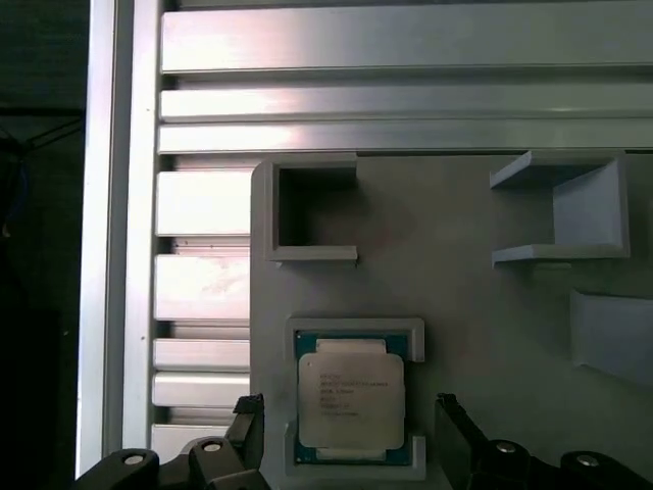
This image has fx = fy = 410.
Prompt: What's the range from the camera to the grey fixture plate at (460,277)? Report lengths in millimeters.
Response: 178 millimeters.

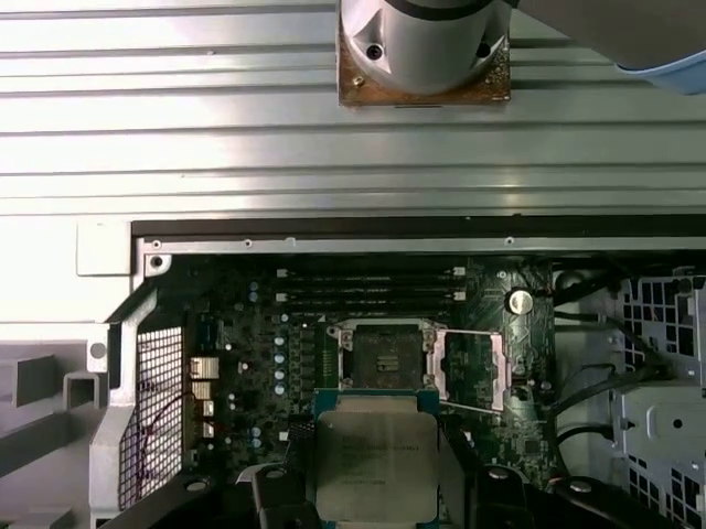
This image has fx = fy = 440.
Prompt: What's the range from the camera to the bare cpu socket at (386,359)? Report lengths in millimeters.
Response: 372 millimeters.

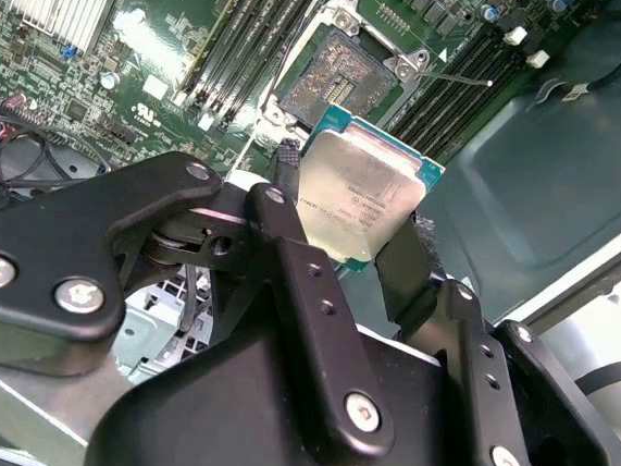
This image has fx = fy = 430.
Prompt: What's the range from the camera to the cpu at (361,187)? Report lengths in millimeters.
Response: 143 millimeters.

